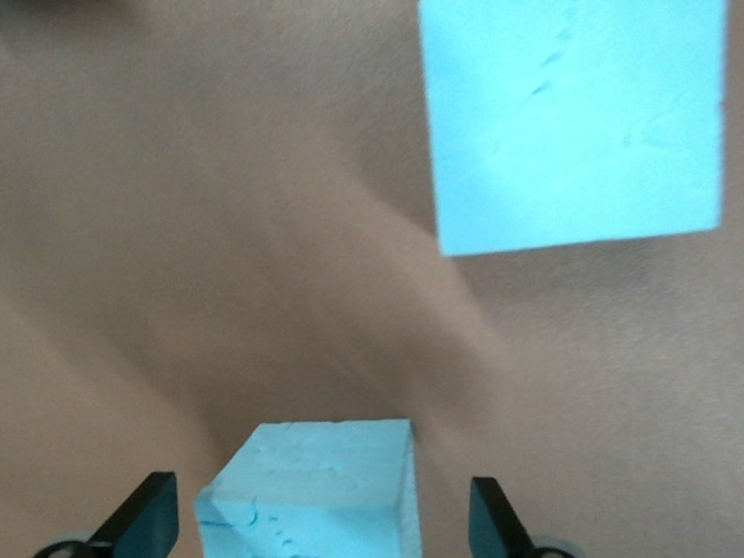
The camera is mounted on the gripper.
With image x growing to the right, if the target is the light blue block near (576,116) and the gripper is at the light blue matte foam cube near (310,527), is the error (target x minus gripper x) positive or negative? Positive
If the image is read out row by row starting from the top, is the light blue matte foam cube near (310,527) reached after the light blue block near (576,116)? Yes
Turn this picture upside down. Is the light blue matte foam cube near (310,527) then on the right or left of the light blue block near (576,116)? Right
